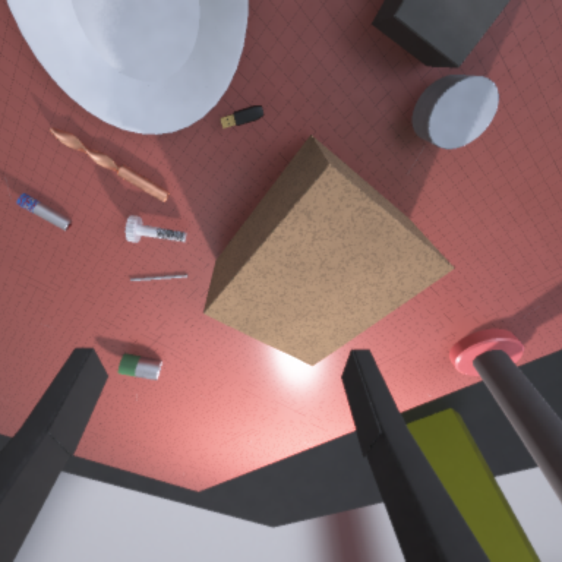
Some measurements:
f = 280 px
How far ahead of the fingertips, in the direction they point, is the drill bit located at column 110, row 164?
(A) 21.6 cm
(B) 13.3 cm
(C) 8.1 cm
A
how far r the fingers from the plug located at column 243, row 116
(A) 21.7 cm
(B) 74.3 cm
(C) 40.1 cm
(D) 137.5 cm
A
Nearer to the end effector: the driver bit located at column 158, row 277 or the box located at column 319, row 261?
(A) the driver bit
(B) the box
B
Are your fingers closer to the cylinder located at column 455, row 110 or the battery located at column 44, row 211?
(A) the cylinder
(B) the battery
A
